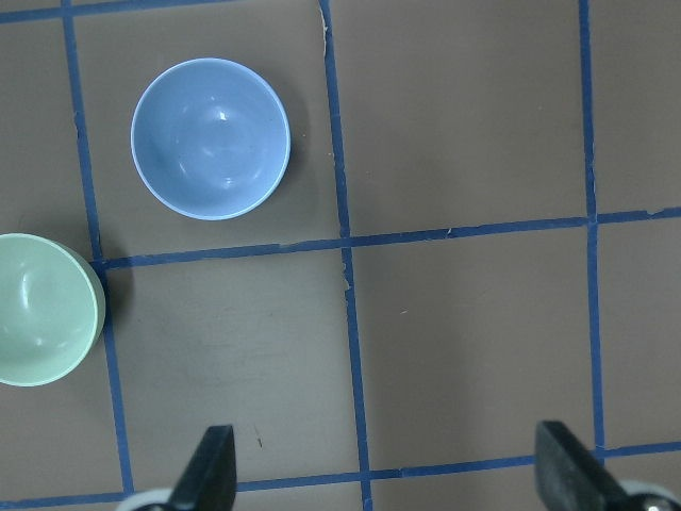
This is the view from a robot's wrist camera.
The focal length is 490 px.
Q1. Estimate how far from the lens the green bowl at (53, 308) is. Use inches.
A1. 18.8

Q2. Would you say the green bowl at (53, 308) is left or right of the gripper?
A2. left

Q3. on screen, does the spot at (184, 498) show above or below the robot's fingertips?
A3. below

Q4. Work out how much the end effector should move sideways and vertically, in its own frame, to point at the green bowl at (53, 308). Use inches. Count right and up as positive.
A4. -11.6, -1.1

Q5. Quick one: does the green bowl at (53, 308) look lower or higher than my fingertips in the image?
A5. higher

